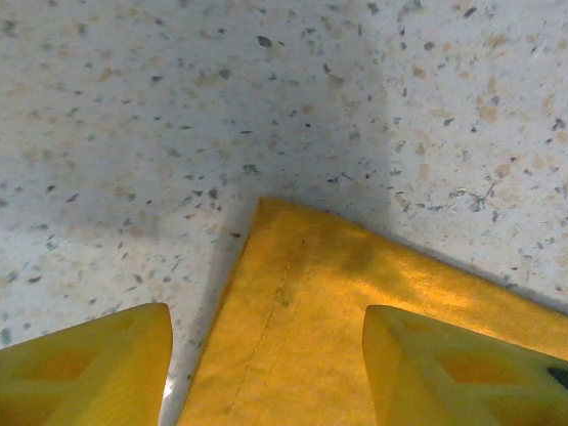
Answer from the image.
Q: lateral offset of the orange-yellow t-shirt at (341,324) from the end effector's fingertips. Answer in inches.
0.9 in right
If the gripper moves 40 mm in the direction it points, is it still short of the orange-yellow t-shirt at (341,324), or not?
no
